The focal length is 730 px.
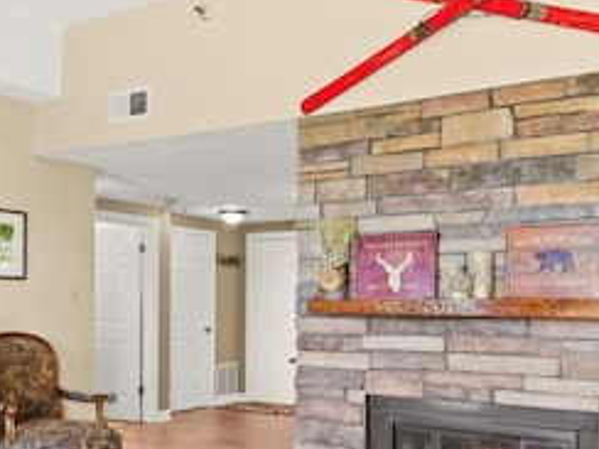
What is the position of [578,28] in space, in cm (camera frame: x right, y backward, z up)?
(114, -298, 79)

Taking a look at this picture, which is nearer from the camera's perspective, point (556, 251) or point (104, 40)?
point (556, 251)

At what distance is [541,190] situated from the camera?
3.04 metres

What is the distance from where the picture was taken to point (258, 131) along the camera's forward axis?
4.10 metres

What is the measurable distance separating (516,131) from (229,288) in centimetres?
587

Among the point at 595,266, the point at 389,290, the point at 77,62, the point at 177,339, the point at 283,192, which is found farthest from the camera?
the point at 177,339

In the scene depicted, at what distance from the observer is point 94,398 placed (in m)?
4.49

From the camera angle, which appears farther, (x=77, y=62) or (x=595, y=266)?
(x=77, y=62)

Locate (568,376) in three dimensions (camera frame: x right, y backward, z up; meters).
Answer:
(1.12, -2.91, -0.63)

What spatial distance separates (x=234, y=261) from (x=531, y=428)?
595cm

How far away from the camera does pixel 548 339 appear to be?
9.76 ft

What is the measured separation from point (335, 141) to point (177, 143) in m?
1.23

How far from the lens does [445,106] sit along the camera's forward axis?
333 cm

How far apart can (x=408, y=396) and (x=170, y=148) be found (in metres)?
2.25

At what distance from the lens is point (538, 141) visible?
10.1ft

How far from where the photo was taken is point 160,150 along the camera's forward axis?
474cm

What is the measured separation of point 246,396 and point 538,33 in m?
6.31

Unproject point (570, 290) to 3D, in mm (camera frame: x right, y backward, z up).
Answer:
(1118, -2908, -276)

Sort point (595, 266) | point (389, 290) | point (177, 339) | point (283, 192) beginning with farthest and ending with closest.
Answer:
point (177, 339) → point (283, 192) → point (389, 290) → point (595, 266)

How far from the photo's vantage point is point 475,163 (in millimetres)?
3220

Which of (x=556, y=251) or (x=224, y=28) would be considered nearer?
(x=556, y=251)

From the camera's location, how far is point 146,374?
7.27m

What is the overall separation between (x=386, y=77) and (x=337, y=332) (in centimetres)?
126
